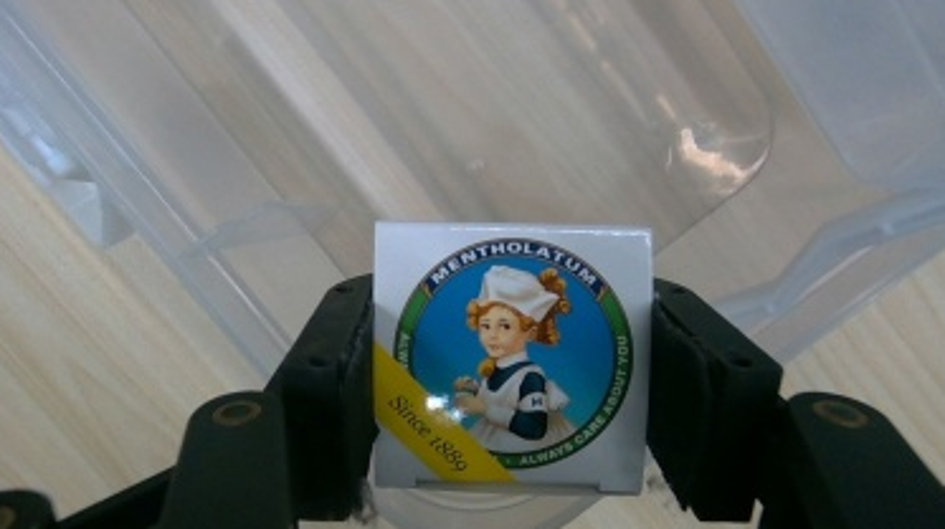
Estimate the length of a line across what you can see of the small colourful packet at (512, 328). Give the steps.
Actual size: about 4.2 cm
Endpoints: (509, 490), (515, 227)
Size in the image = sqrt((515 - 509)^2 + (490 - 227)^2) = 263 px
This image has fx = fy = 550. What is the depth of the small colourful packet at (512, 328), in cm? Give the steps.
Distance from the camera = focal length * actual size / size in the image = 550 * 4.2 / 263 = 8.8 cm
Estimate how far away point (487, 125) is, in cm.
21.5
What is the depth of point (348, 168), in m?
0.215
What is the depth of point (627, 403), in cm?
8.8
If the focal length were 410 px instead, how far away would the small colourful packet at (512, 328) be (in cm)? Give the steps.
Distance from the camera = focal length * actual size / size in the image = 410 * 4.2 / 263 = 6.5 cm
